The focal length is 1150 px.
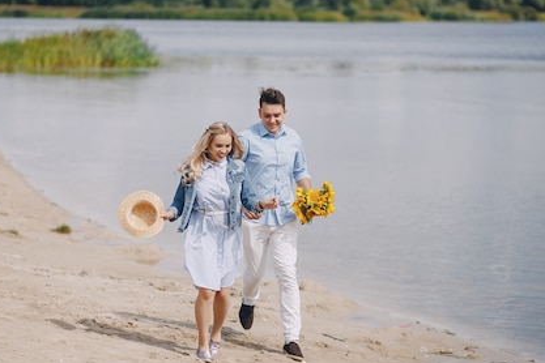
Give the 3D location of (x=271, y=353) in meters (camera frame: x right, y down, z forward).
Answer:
(-0.01, 1.28, 8.57)

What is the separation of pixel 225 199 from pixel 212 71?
48152mm

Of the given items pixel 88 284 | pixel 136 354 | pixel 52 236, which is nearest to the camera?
pixel 136 354

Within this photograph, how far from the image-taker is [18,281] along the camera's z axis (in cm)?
938

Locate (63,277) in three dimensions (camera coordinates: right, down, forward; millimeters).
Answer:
(-1875, 861, 10255)

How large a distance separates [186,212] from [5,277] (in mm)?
2453

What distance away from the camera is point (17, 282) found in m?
9.31

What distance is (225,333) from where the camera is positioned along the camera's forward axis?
29.8 feet

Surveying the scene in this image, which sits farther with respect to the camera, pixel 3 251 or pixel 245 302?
pixel 3 251

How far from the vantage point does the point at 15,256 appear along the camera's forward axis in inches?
432

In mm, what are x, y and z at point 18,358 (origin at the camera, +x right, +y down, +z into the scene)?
(-1525, 1065, 6864)

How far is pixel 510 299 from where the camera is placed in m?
12.2

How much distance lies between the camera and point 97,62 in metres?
51.2

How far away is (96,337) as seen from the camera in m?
7.86

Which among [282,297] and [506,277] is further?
[506,277]

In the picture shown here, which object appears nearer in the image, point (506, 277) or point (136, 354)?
point (136, 354)

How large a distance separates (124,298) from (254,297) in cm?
146

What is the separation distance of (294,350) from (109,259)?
14.0ft

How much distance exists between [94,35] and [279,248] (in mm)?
44899

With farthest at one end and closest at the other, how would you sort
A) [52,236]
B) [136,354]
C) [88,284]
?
1. [52,236]
2. [88,284]
3. [136,354]

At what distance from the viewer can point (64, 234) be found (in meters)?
13.7

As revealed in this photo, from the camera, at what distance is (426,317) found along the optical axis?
11283mm

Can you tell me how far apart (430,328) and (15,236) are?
460 cm
